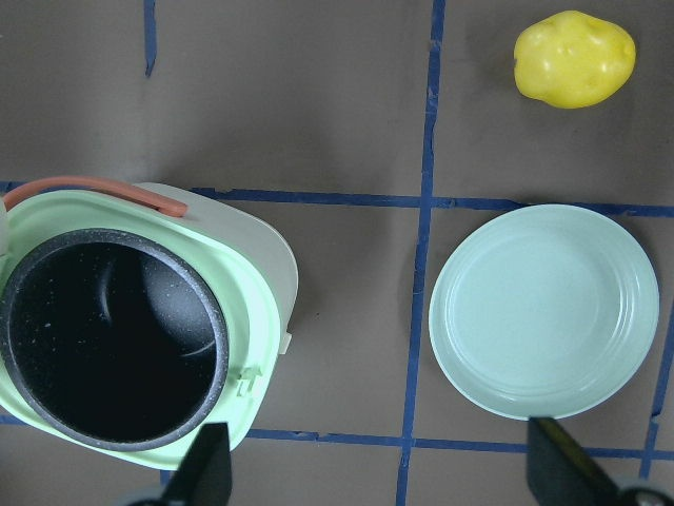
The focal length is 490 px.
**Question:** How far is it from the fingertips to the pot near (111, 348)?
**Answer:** 28.3 centimetres

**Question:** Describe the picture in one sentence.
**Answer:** A grey surface marked with blue tape holds a pale-green and white cooker with a dark inner pot, a white plate and a lumpy yellow object, with two dark gripper jaws at the bottom edge.

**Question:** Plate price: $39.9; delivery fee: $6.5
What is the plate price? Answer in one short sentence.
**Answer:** The plate price is $39.9.

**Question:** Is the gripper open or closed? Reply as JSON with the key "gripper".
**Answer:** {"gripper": "open"}

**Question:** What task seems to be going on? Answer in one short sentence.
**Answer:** It looks like a pick-and-place task with kitchen items, perhaps moving the yellow object to the plate or pot.

